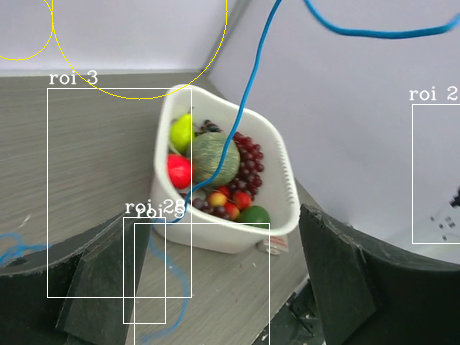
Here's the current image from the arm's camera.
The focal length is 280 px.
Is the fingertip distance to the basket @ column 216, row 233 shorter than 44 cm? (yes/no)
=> yes
